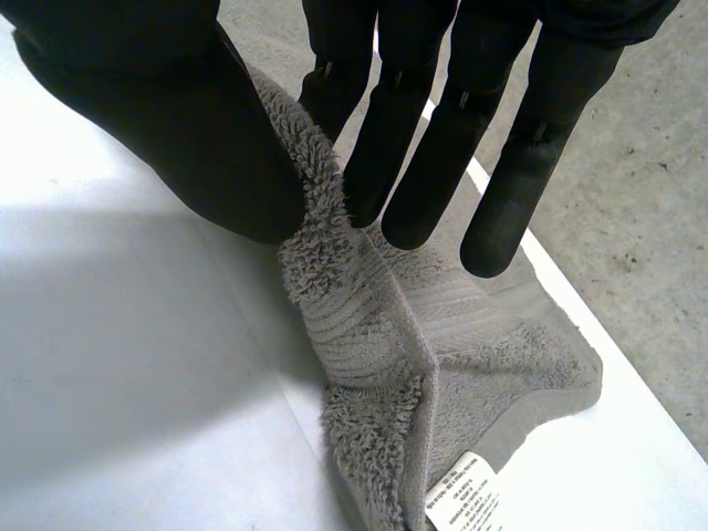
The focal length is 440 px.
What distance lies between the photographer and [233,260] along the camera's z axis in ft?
0.489

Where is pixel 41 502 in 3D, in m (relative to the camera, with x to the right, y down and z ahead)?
(-0.061, 0.047, 0.085)

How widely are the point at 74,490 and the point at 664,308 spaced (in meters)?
0.618

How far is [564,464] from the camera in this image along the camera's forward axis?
247 mm

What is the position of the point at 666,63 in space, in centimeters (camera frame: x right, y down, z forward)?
(36.9, -23.1, 50.3)

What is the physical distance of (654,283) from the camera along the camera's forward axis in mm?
528

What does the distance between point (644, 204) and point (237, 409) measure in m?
0.575

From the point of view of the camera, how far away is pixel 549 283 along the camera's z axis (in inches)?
20.45

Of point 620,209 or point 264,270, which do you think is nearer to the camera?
point 264,270

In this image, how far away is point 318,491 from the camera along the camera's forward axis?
0.123 meters

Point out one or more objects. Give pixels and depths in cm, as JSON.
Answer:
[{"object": "white label", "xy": [464, 497], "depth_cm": 15.3}]

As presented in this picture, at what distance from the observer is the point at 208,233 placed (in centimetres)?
14.8

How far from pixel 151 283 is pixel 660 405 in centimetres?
59.7

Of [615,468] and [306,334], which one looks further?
[615,468]

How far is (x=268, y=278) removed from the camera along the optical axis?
155mm

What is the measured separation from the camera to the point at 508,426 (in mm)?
221

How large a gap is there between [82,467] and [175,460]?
0.065ft

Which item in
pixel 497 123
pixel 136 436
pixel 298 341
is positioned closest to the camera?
pixel 136 436
